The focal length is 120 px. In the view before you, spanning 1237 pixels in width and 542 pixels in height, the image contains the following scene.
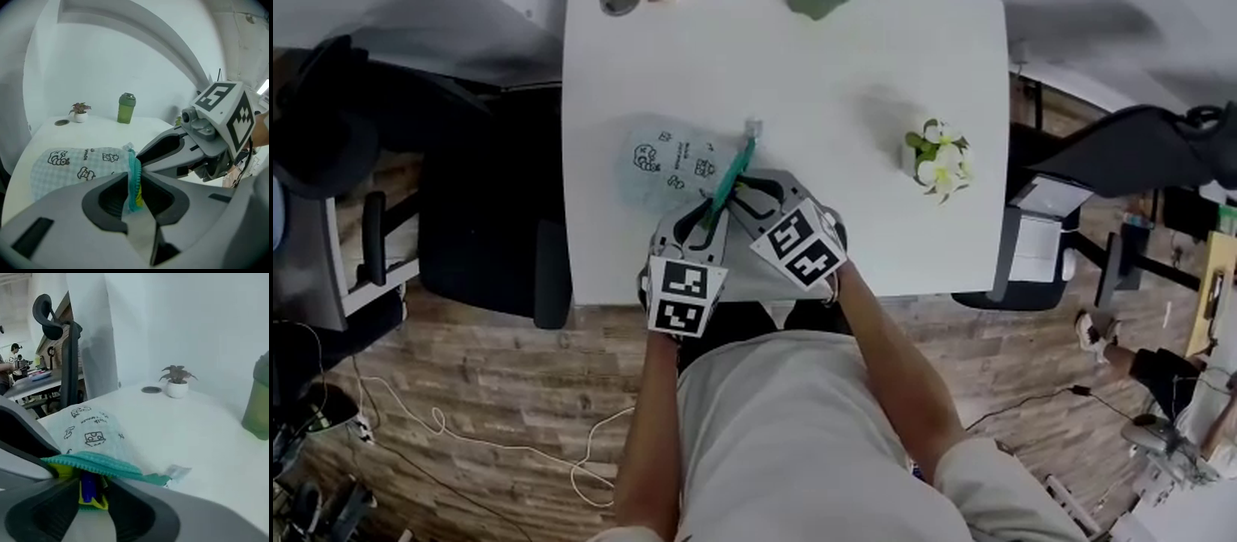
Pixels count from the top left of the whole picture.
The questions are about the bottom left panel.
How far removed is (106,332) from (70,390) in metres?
0.294

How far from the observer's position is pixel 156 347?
55.2cm

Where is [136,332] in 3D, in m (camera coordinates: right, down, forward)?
(0.022, -0.335, 0.515)

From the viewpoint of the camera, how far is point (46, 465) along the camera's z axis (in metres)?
0.071

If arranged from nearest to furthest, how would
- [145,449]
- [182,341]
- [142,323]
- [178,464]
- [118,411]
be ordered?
[178,464] → [145,449] → [118,411] → [182,341] → [142,323]

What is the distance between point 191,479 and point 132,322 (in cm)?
57.7

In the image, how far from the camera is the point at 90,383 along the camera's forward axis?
74.8cm

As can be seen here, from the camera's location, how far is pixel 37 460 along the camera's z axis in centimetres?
6.7

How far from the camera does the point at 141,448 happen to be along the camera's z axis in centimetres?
18.8

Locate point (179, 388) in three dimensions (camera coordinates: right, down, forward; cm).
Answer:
(12.3, -5.0, 33.8)

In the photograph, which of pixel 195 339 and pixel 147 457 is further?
pixel 195 339

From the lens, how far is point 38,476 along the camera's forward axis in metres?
0.060

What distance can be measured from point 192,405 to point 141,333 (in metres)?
0.408

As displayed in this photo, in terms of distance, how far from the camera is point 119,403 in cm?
33.8

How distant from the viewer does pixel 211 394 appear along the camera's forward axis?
45.2 cm

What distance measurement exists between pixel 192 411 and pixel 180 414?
1.44 inches

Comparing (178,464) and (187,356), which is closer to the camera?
(178,464)
